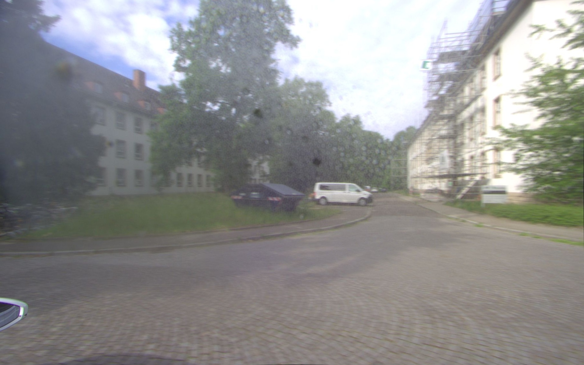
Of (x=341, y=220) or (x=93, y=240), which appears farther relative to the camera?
(x=341, y=220)

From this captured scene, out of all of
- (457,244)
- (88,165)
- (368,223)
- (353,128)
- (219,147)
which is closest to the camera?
(457,244)

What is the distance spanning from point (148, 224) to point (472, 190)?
27742 millimetres

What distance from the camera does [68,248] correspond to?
8.21 m

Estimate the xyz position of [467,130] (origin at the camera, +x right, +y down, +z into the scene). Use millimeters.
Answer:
(17144, -5477, 29257)

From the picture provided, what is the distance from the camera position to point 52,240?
9250 mm

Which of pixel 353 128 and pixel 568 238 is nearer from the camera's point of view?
pixel 568 238

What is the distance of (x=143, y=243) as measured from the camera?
8.75 meters

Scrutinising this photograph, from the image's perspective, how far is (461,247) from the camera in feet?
25.1

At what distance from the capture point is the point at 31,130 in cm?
1709

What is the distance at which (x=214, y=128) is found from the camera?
3573 cm

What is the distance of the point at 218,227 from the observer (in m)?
11.0

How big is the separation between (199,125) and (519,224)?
27425mm

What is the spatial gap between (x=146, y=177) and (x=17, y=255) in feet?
123

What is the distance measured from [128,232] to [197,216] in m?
2.45

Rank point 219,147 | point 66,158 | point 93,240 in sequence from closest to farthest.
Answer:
point 93,240
point 66,158
point 219,147

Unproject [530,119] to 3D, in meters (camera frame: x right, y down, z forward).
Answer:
(13.82, -3.83, 17.35)

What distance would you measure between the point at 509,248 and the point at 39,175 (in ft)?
74.9

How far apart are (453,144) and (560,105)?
22162mm

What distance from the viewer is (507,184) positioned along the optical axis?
20332mm

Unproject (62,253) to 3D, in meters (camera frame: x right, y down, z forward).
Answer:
(-5.98, 1.65, 7.77)

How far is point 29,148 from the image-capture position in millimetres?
20741
